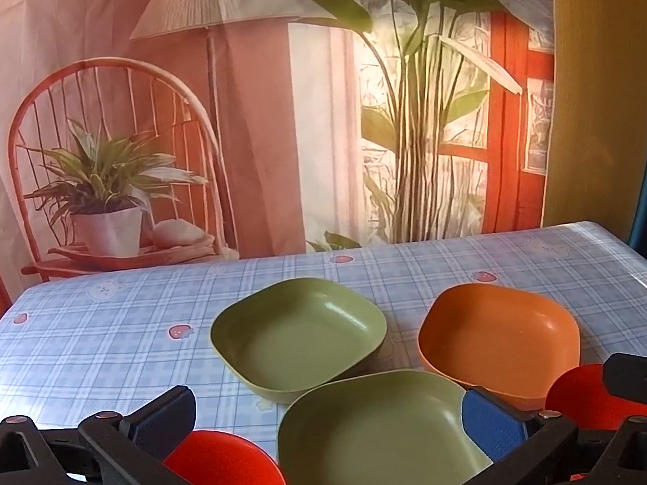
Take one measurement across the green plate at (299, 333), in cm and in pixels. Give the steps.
Real size ≈ 14.6 cm
Edge pixels: (229, 367), (371, 303)
Size in pixels = √((371 - 229)² + (367 - 303)²) = 156 px
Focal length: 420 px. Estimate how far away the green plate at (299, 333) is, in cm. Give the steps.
Depth = focal length × real size / size in pixels = 420 × 14.6 / 156 = 39.3 cm
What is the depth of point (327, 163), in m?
0.591
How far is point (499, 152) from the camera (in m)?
0.564
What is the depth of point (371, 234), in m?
0.655
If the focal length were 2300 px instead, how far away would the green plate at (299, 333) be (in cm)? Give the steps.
Depth = focal length × real size / size in pixels = 2300 × 14.6 / 156 = 215.3 cm
